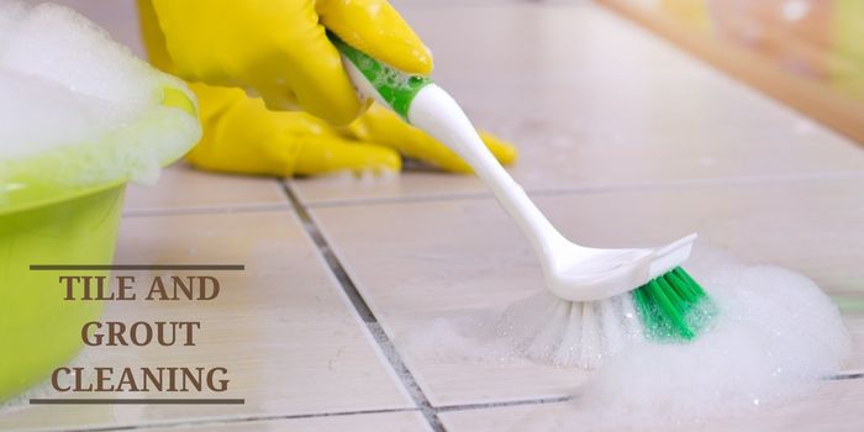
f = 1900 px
The yellow rubber glove seen at (310,141) sits 45.7 in from the camera.
The estimated distance from the white brush handle seen at (484,166) to the yellow rubber glove seen at (310,141) is 12.0 in.
The distance from the camera to the white brush handle comes out to 34.3 in.
From the viewpoint of this photo, the scrub brush is 34.2 in away.
Looking through the camera, the surface at (610,154) is about 47.9 in away.
The distance from the camera to the surface at (610,367) is 32.8 in.
Of the surface at (317,190) and the surface at (607,314), the camera is farther from the surface at (317,190).
From the scrub brush seen at (569,267) to the surface at (610,154) it is 14.1 in.
